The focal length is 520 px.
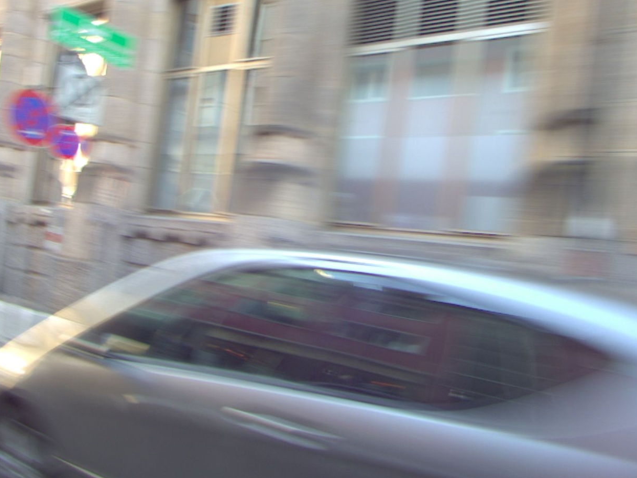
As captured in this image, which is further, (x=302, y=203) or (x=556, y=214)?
(x=302, y=203)

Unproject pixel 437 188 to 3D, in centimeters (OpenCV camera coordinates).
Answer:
(135, -55, 613)

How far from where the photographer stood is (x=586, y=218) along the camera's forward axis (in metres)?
4.64

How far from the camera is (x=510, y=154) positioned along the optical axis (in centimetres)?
581

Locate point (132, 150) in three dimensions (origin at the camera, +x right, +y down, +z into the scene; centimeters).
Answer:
(-300, -137, 812)

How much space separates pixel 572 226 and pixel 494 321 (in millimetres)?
3171

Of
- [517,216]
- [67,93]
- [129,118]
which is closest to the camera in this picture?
[517,216]

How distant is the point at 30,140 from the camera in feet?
16.9

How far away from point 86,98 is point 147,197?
8.26ft

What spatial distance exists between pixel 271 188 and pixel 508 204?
261 cm

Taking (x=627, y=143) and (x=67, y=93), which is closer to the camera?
(x=627, y=143)

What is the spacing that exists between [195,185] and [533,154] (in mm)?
5009

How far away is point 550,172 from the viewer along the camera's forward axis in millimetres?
4766

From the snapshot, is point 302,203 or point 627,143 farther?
point 302,203

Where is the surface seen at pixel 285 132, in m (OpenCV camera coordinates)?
(-0.41, -1.23, 6.28)

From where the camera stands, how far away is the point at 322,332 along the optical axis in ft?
11.5

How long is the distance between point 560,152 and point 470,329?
11.8 ft

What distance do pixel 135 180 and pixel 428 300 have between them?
281 inches

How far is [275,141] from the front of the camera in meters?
6.28

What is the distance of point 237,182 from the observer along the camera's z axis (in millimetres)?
7834

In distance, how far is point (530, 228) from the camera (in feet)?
16.0

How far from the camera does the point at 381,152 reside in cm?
658

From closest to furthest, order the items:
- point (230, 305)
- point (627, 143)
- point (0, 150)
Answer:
1. point (230, 305)
2. point (627, 143)
3. point (0, 150)
